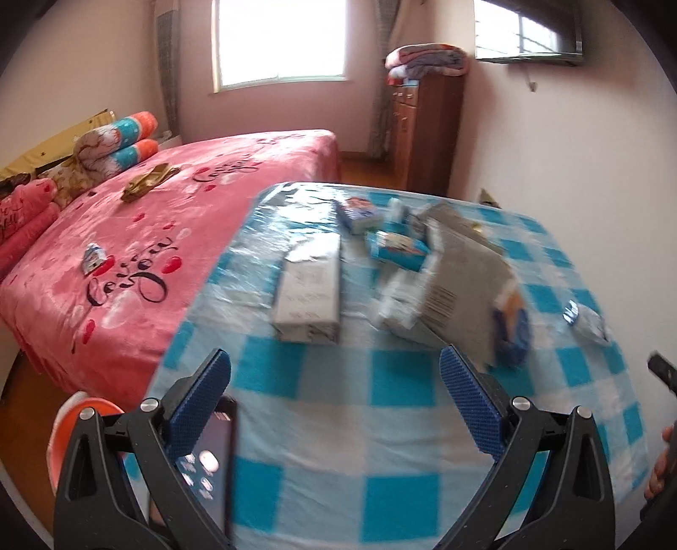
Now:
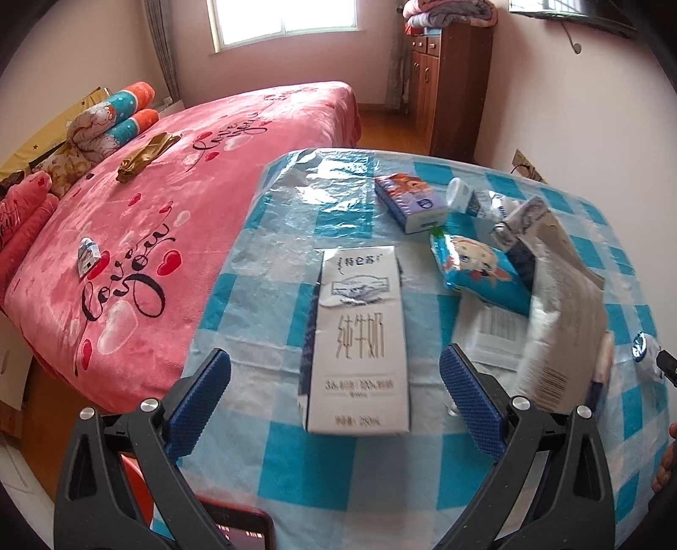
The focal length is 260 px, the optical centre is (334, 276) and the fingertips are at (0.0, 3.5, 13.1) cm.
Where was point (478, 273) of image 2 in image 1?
[396, 248]
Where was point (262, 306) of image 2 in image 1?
[250, 271]
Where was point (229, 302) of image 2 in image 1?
[227, 269]
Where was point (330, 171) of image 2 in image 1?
[305, 197]
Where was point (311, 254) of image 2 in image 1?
[286, 245]
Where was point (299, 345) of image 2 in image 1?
[271, 292]
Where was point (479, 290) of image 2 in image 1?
[397, 260]
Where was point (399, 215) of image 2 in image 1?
[348, 223]
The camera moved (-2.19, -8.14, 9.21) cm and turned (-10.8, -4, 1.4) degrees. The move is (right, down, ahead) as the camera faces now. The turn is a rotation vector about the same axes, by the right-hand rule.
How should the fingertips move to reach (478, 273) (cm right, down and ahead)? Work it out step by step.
Same point in image 1: (396, 248)
Lens distortion: noticeable, but triangulation still works here
Without the rotation = (396, 248) rotated by (10.8, 4, -1.4) degrees = (417, 194)
Parallax in y = 194 - 273 = -79 px
Pixels from centre = 194 - 276 = -82 px
Depth = (focal length × move down - pixels from centre × move ahead) / parallax = (260 × (-8.14) - (-82) × 9.21) / (-79) = (-2116.4 - (-755.22)) / (-79) = -1361.18 / (-79) = 17.2 cm
Right of the camera ≈ 10.7 cm
Down from the camera ≈ -0.2 cm
Offset = (right, down, depth) - fingertips = (10.7, -0.2, 17.2) - (0.0, 3.5, 13.1) = (10.7, -3.7, 4.1) cm
Would closing now pinch that exact spot? no
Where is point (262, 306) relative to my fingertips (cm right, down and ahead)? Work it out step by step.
Same point in image 1: (250, 271)
Lens distortion: small
Without the rotation = (250, 271) rotated by (10.8, 4, -1.4) degrees = (267, 224)
Parallax in y = 224 - 306 = -82 px
Pixels from centre = 224 - 276 = -52 px
Depth = (focal length × move down - pixels from centre × move ahead) / parallax = (260 × (-8.14) - (-52) × 9.21) / (-82) = (-2116.4 - (-478.92)) / (-82) = -1637.48 / (-82) = 20.0 cm
Right of the camera ≈ -5.7 cm
Down from the camera ≈ 2.4 cm
Offset = (right, down, depth) - fingertips = (-5.7, 2.4, 20.0) - (0.0, 3.5, 13.1) = (-5.7, -1.1, 6.9) cm
Would closing now pinch that exact spot? no
